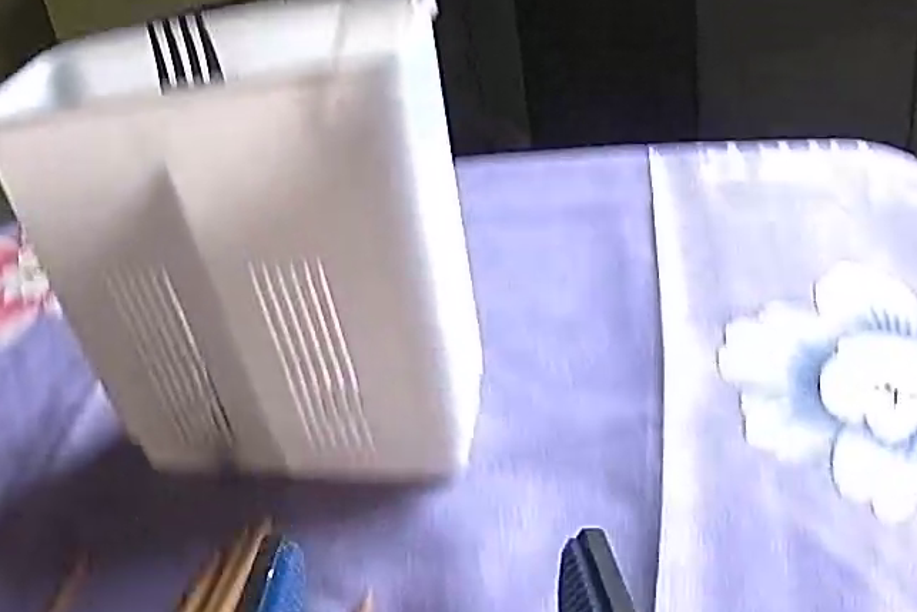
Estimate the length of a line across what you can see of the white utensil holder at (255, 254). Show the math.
Real size ≈ 17.5 cm
Edges: (187, 15), (337, 482)
Size in the image = √((337 − 187)² + (482 − 15)²) = 490 px
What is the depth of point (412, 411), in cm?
29.2
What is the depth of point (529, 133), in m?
1.854
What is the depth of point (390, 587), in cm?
27.9
